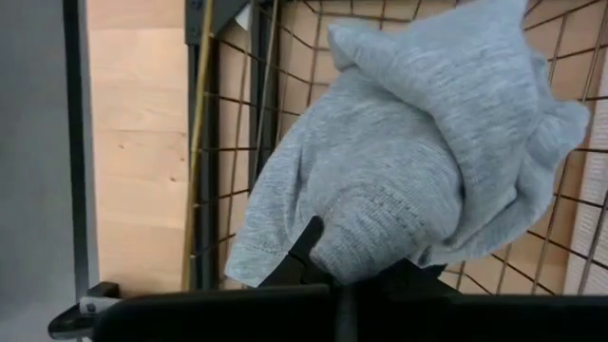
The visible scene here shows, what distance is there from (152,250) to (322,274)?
28.0cm

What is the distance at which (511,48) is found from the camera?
94mm

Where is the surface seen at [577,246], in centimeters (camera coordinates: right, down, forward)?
(21.8, 5.8, 24.5)

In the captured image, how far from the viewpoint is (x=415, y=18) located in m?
0.244

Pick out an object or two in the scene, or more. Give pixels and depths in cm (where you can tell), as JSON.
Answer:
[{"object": "grey cloth", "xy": [428, 142], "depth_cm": 9.2}, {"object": "wire basket", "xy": [237, 142]}]

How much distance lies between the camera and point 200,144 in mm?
264

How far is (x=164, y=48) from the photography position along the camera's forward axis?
0.272 meters

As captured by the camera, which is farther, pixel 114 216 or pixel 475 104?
pixel 114 216

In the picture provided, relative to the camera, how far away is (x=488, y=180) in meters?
0.089

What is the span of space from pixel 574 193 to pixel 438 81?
0.761ft

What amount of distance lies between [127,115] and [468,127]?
295 millimetres

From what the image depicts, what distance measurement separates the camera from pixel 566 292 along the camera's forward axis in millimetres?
251

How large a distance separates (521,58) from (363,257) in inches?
3.14

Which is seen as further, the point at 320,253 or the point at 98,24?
the point at 98,24

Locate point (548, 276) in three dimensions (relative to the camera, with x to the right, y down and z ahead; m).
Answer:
(0.201, 0.086, 0.253)

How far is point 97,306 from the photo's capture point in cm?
29.5

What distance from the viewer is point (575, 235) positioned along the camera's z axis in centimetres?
24.4

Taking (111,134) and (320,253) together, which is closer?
(320,253)
